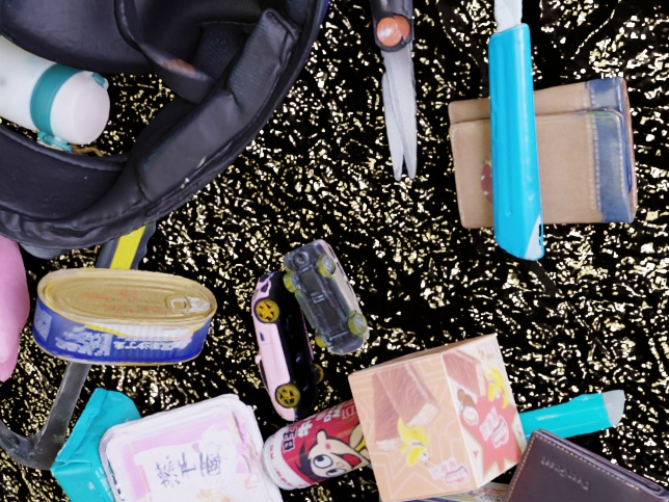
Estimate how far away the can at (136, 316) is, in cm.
78.9
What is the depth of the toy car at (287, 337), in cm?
76.2
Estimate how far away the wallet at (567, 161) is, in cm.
61.4
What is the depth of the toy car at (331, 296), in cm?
73.4
